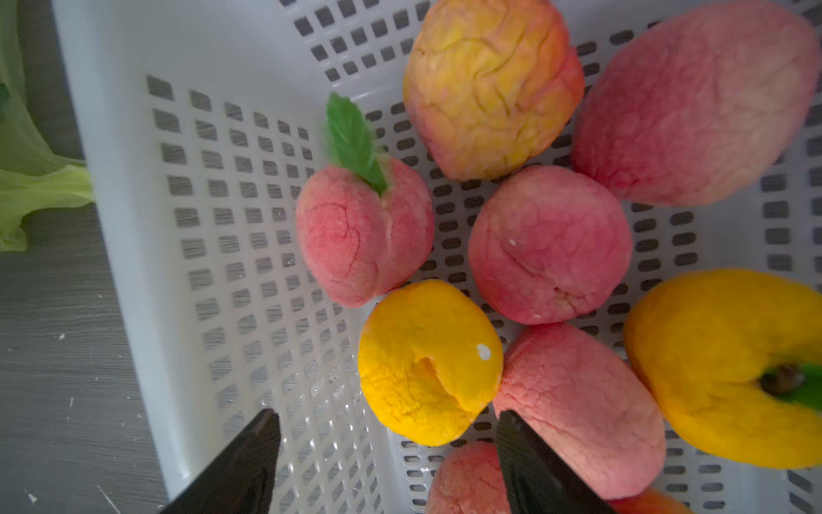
**If the photo is rotated 180 degrees, on which side of the yellow fruit at (429, 361) does the rounded orange-pink peach at (569, 386) appear, left or right?**
left

**Which edge of the rounded orange-pink peach at (569, 386), left or right as the camera sees it, should a person grab to hold it at the end farthest from the gripper?**
right

